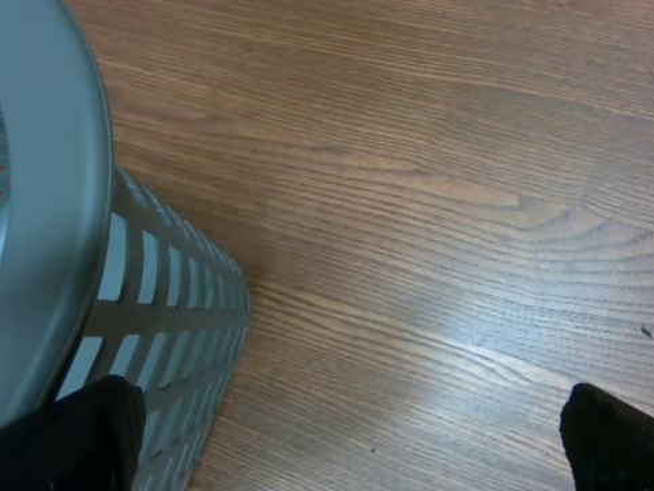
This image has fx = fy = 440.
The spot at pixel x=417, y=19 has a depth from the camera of 38.7 cm.
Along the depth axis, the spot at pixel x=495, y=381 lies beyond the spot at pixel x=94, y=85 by 23.6 cm.
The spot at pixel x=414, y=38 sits 38.4 cm from the camera.
